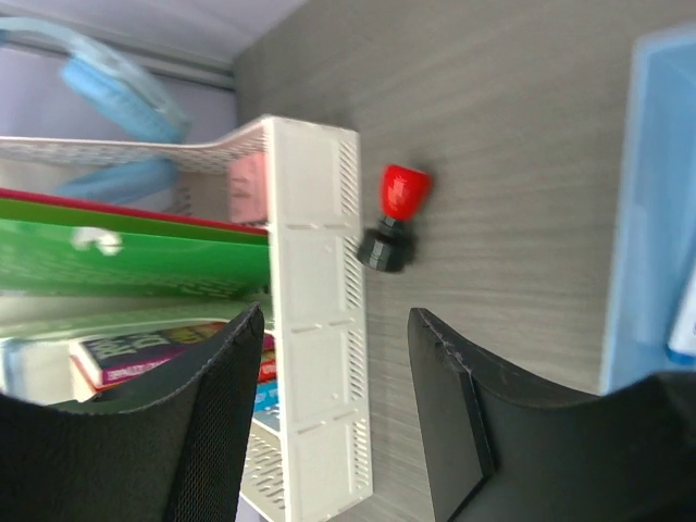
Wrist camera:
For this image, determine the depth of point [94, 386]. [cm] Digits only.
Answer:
29.7
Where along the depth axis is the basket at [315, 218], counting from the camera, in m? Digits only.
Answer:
0.342
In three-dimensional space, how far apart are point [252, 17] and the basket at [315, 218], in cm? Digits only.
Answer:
25.5
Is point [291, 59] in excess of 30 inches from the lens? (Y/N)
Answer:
N
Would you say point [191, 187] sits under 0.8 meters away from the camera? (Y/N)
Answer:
Y
